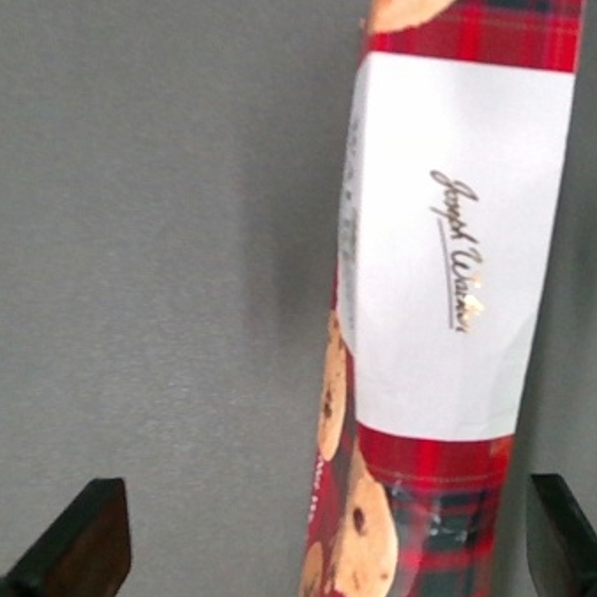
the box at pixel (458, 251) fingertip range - 6.6 cm
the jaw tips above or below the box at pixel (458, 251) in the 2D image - below
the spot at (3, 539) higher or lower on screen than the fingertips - lower
